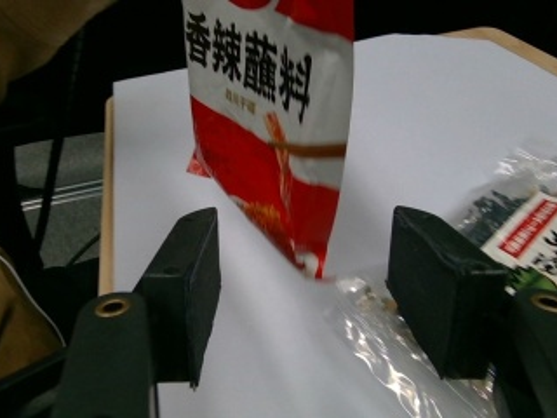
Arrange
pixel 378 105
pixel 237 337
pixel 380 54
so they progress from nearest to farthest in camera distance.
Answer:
pixel 237 337 < pixel 378 105 < pixel 380 54

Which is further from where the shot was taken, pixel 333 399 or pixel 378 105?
pixel 378 105

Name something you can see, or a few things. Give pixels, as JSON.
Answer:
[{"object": "sachet", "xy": [268, 114]}]

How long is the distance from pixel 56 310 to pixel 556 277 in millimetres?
388

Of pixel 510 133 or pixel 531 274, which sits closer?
pixel 531 274

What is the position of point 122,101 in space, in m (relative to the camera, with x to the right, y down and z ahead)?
(-0.185, -0.127, 0.445)

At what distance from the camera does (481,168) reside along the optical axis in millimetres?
335

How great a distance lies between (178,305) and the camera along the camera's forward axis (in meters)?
0.068

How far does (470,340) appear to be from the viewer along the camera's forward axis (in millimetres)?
72

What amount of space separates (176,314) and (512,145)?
0.383 meters

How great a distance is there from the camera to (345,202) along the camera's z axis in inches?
12.32

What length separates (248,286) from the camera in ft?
0.854

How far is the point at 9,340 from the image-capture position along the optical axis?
240 millimetres

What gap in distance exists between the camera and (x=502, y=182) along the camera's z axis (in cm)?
30.1

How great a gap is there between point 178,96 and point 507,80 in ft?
1.268

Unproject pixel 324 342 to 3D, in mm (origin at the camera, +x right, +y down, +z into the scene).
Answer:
(28, 81, 231)

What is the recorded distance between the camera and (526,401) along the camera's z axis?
0.061 m

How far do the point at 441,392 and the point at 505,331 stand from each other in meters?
0.153
